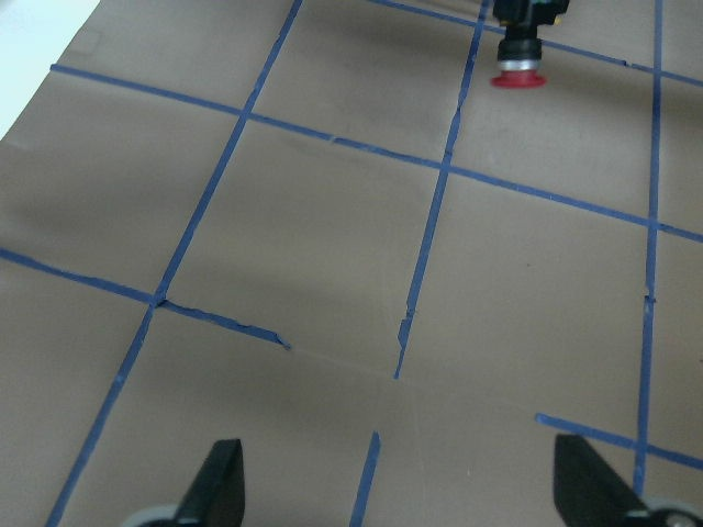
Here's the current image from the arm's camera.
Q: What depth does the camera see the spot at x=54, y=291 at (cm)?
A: 49.1
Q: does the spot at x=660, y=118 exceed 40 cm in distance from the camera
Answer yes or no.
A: Yes.
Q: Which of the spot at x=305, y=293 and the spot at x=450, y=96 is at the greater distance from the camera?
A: spot at x=450, y=96
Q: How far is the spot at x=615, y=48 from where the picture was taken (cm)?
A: 67.6
